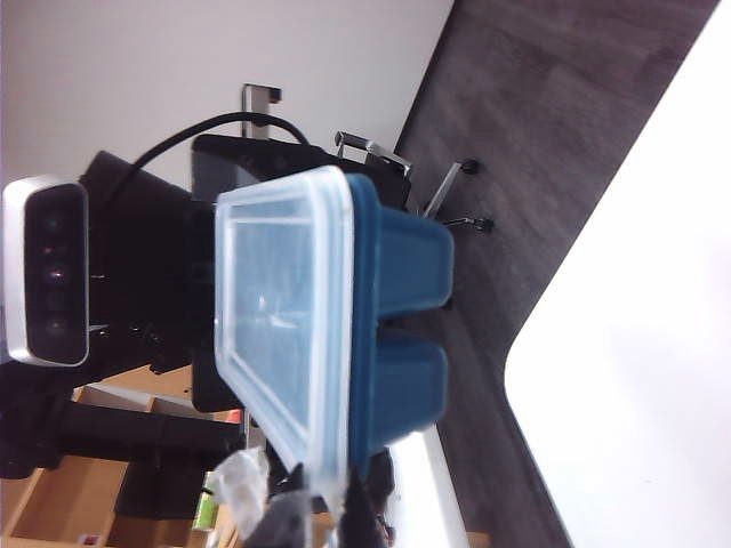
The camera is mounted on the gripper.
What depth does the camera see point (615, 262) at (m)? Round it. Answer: 0.45 m.
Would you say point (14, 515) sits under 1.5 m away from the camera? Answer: No.
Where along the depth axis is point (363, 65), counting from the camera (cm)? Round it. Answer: 320 cm.
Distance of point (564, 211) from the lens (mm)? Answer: 1703 mm.
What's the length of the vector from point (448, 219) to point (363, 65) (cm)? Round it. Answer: 125 cm.
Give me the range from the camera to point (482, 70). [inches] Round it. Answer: 105 in.
